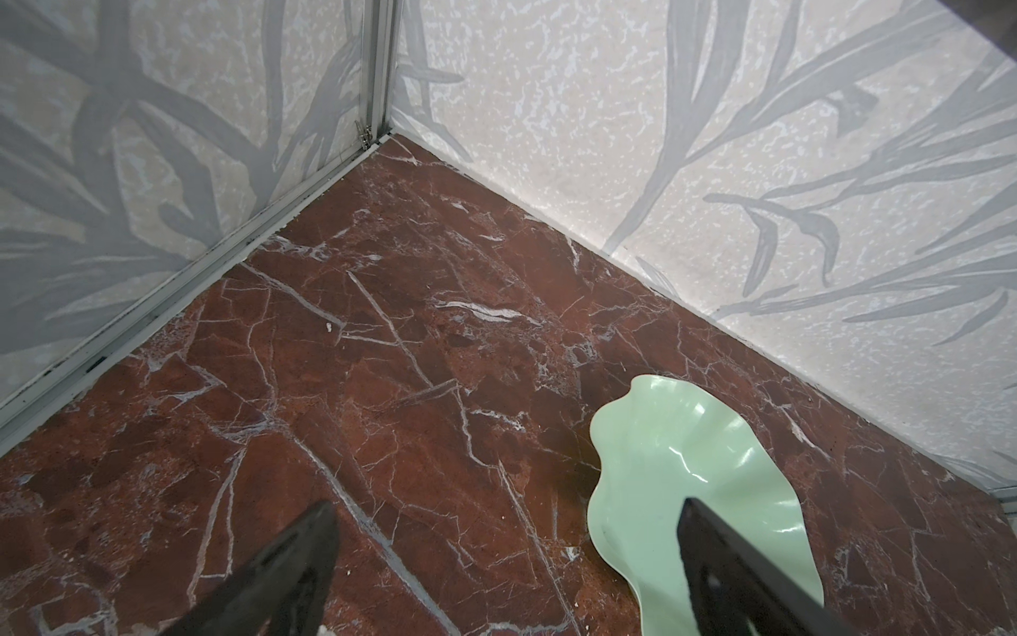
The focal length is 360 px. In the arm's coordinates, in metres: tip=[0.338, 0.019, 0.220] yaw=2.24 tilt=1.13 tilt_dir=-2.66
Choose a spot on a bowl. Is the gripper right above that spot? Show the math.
Bowl: at (687, 451)
Where the gripper would land: (392, 570)
Gap right in the picture ≈ 0.280 m
Gap up in the picture ≈ 0.100 m
Picture right, in the arm's axes = (cos(yaw), sin(yaw)) = (cos(2.24), sin(2.24)) = (-0.620, 0.784)
Picture up, in the arm's axes = (-sin(yaw), cos(yaw)) = (-0.784, -0.620)
Move = gap right × picture right + gap up × picture up = 0.280 × (-0.620, 0.784) + 0.100 × (-0.784, -0.620) = (-0.252, 0.158) m
Target = tip + move = (0.338, 0.019) + (-0.252, 0.158) = (0.086, 0.177) m
Distance to move = √((-0.252)² + 0.158²) = 0.297 m
Lined up (within 0.02 m)? 0.297 ≥ 0.02, so no
